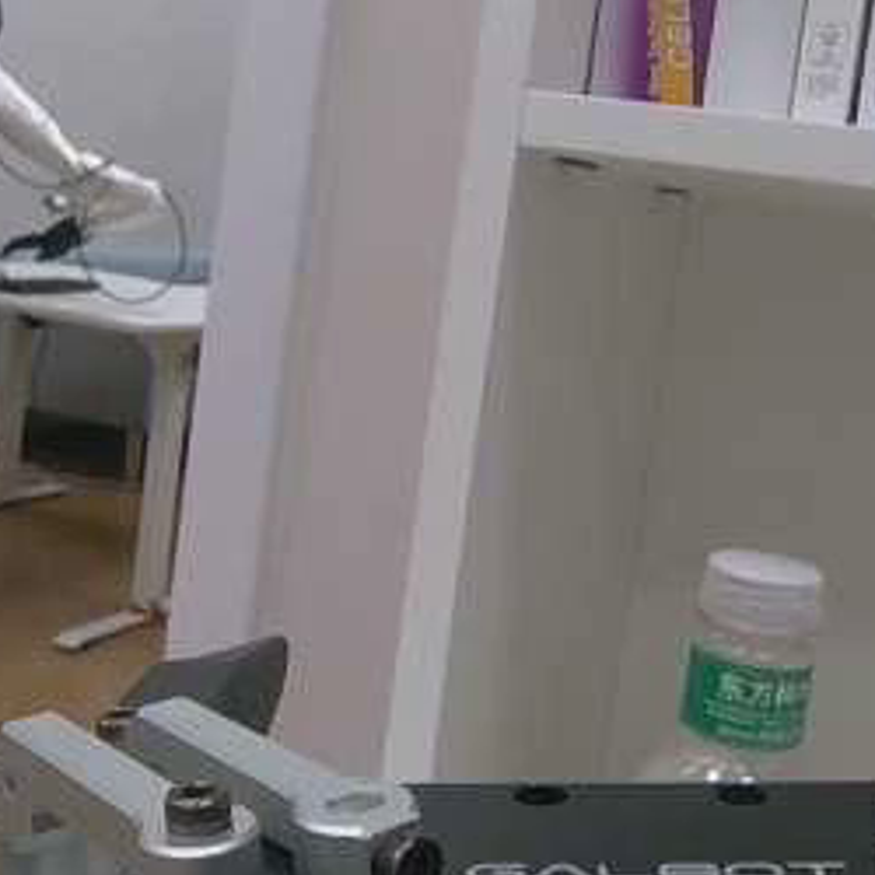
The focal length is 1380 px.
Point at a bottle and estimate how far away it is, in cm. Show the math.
Pixel: (750, 659)
Edge pixels: (688, 659), (805, 695)
Size in the image = √((805 - 688)² + (695 - 659)²) = 122 px
Actual size ≈ 3.9 cm
Depth = focal length · actual size / size in the image = 1380 · 3.9 / 122 = 44.1 cm
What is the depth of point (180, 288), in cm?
315.0
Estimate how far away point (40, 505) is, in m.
3.905
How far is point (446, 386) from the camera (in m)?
0.447
